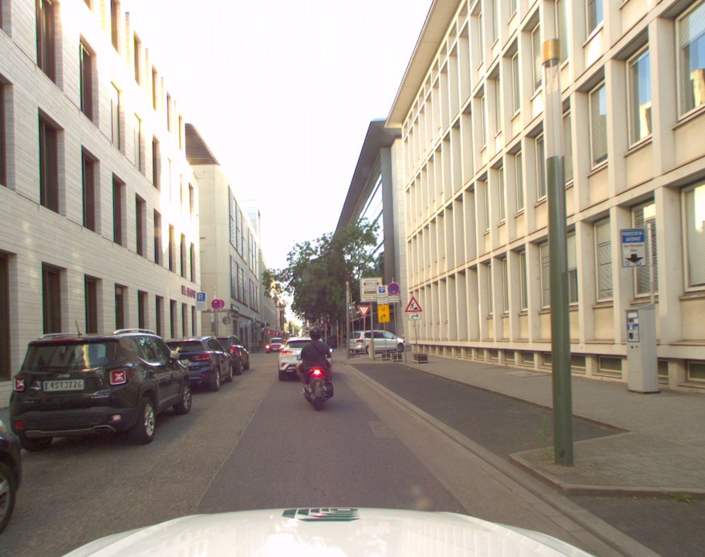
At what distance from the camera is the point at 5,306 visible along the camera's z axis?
10314 millimetres

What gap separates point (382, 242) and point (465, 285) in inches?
1260

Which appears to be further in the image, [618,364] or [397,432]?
[618,364]

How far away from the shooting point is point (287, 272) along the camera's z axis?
152ft

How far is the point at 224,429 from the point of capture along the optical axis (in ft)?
23.4

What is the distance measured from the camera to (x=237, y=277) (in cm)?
4987

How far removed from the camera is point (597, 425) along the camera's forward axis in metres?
6.99

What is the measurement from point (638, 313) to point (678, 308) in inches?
33.4

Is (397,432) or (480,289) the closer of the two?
(397,432)

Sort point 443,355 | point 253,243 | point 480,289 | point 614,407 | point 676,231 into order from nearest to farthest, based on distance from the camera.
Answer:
point 614,407, point 676,231, point 480,289, point 443,355, point 253,243

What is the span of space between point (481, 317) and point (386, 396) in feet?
27.0

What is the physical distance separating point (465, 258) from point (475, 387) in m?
9.07

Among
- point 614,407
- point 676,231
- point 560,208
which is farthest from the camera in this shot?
point 676,231

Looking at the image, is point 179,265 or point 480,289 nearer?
point 480,289

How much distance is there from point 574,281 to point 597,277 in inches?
51.3

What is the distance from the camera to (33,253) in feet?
37.0

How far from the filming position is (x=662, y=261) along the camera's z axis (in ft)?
31.1

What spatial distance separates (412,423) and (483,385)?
4.32m

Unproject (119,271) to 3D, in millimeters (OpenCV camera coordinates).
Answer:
(-8857, -245, 16880)

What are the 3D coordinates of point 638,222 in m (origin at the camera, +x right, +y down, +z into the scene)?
(6.11, -1.13, 10.75)

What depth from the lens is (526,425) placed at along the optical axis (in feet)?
23.6

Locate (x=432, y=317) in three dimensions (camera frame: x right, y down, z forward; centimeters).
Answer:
(413, 210, 2486)

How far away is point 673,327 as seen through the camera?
931 centimetres
